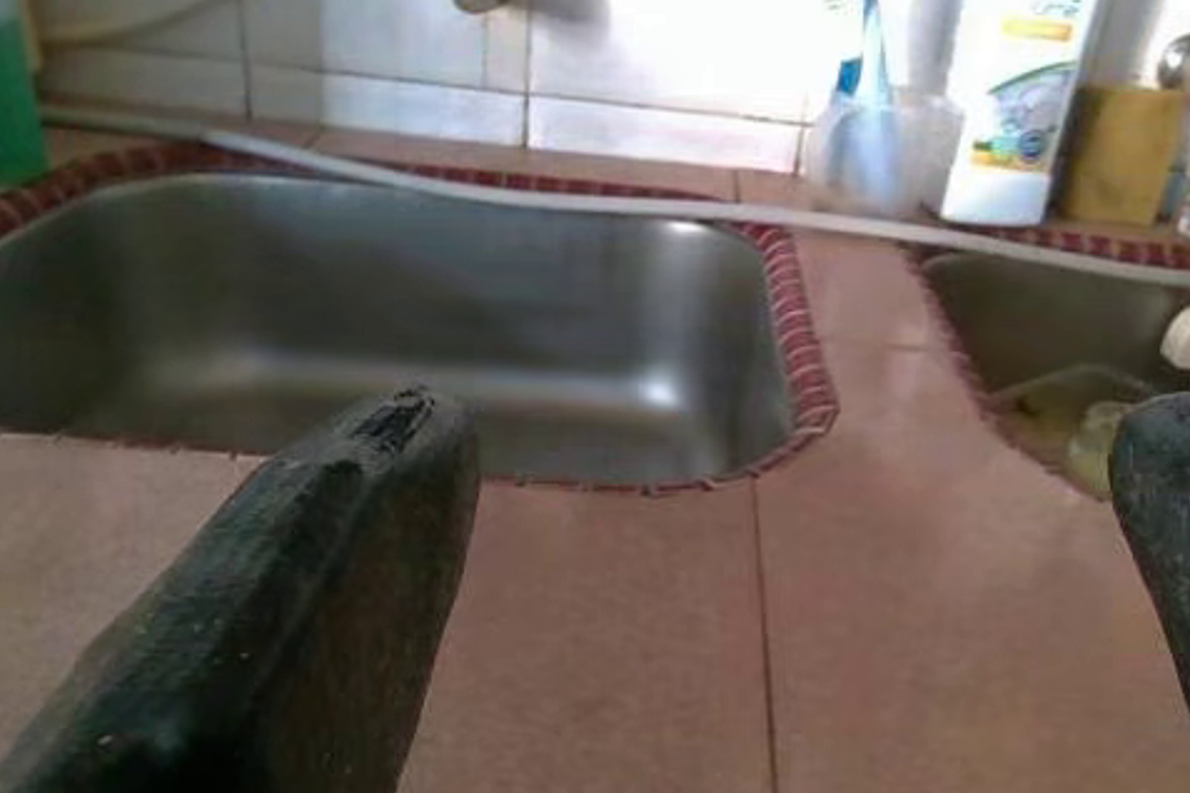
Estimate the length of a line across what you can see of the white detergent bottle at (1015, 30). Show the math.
True size ≈ 7.7 cm
Edge pixels: (964, 16), (1086, 51)
Apparent size = sqrt((1086 - 964)^2 + (51 - 16)^2) = 127 px
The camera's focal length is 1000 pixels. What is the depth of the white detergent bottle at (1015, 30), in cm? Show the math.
Depth = focal length * true size / apparent size = 1000 * 7.7 / 127 = 60.6 cm
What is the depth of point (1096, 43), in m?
0.677
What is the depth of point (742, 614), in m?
0.293
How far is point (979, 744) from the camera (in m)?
0.259
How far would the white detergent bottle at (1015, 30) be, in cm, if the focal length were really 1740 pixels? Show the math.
Depth = focal length * true size / apparent size = 1740 * 7.7 / 127 = 105.5 cm
